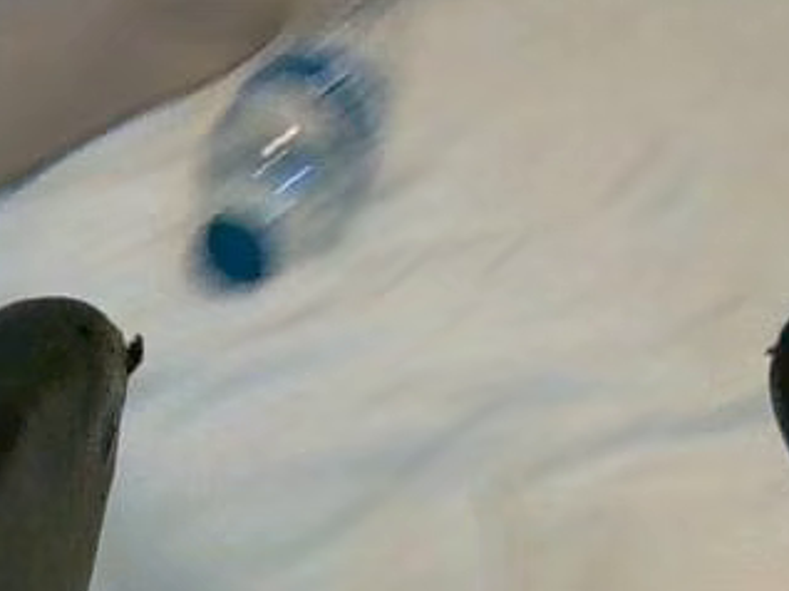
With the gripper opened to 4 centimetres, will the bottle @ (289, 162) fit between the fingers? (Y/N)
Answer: N
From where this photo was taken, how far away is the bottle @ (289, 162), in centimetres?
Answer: 41.7
